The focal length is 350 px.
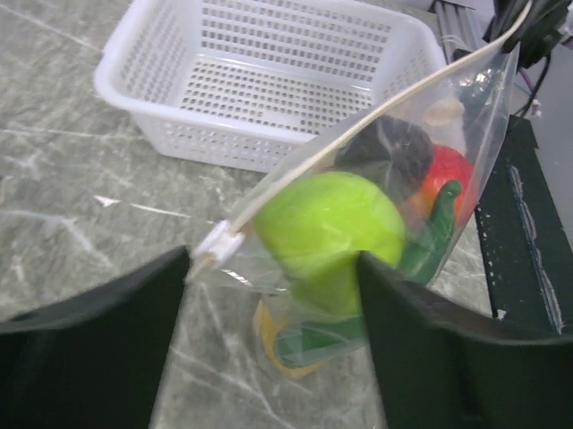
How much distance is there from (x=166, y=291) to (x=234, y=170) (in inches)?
11.53

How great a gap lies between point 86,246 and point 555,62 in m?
0.866

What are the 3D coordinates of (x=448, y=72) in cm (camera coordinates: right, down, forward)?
(8.1, -7.2, 17.3)

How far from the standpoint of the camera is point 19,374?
0.188 ft

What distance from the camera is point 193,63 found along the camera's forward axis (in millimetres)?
482

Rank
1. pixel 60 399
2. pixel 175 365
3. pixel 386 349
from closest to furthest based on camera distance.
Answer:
pixel 60 399 < pixel 386 349 < pixel 175 365

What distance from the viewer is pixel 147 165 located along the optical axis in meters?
0.385

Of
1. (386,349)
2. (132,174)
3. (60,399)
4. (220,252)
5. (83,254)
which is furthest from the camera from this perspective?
(132,174)

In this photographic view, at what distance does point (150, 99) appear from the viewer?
1.248 feet

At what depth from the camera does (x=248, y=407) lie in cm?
28.0

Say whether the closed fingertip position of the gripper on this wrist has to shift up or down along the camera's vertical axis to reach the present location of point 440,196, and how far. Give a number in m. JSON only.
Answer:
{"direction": "up", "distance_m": 0.028}

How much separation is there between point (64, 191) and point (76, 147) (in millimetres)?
59

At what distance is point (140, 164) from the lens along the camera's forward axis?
38.4cm

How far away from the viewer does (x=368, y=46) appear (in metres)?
0.480

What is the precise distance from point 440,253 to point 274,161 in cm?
21.7

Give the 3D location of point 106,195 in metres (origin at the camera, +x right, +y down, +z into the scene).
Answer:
(-0.182, -0.022, 0.356)

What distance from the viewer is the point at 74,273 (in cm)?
31.0

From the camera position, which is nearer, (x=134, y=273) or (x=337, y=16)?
(x=134, y=273)

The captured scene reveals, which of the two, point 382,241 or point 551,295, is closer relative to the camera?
point 382,241

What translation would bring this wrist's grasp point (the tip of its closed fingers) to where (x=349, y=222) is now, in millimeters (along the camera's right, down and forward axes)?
(34, -15, 3)

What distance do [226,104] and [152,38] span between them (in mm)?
110

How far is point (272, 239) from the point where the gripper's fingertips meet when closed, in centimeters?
0.8

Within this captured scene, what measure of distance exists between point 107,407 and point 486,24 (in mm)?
911

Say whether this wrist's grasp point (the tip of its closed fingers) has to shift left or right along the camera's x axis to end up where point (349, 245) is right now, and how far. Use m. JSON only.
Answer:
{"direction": "right", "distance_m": 0.034}

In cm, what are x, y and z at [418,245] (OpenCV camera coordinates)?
(6.7, 1.4, 17.5)

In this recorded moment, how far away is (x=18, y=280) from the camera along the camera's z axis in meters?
0.298
